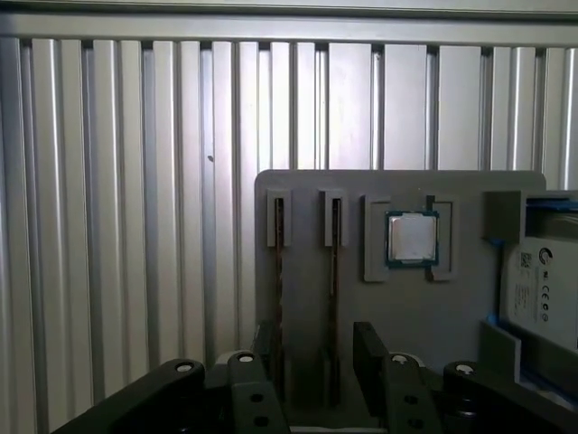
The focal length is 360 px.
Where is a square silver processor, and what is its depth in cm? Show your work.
Pixel: (413, 239)
Edge pixels: (412, 212), (412, 262)
Size in pixels = 262 − 212 = 50 px
Physical size ≈ 3.4 cm
Distance from the camera = focal length × physical size / size in pixels = 360 × 3.4 / 50 = 24.5 cm
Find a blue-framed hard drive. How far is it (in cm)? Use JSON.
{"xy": [541, 289], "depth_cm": 21.2}
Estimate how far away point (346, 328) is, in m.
0.25
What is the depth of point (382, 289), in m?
0.25
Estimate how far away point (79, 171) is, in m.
0.25
